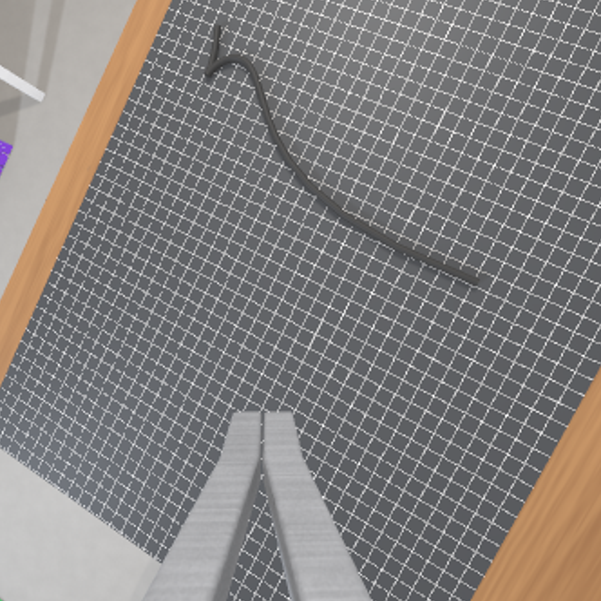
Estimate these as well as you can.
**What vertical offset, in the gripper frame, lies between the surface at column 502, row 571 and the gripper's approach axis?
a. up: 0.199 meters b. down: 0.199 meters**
b.

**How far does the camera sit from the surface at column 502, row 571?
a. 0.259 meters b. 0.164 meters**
a.

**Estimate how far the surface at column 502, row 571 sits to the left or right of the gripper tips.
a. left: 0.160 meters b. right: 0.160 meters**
b.

